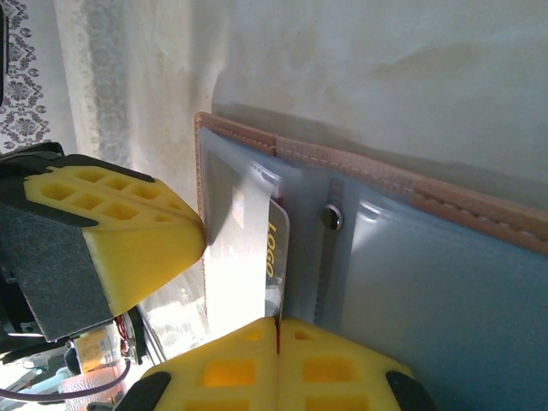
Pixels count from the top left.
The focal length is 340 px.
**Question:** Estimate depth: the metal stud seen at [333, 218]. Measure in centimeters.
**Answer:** Roughly 8.3 cm.

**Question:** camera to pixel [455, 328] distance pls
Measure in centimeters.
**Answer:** 6.5 cm.

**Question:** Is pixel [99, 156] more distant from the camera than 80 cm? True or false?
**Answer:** false

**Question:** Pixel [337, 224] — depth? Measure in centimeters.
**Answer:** Estimated at 8.2 cm.

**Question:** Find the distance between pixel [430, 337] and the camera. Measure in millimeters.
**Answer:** About 69 mm from the camera.

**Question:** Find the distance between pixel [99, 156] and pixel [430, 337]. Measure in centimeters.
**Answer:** They're about 41.7 cm apart.

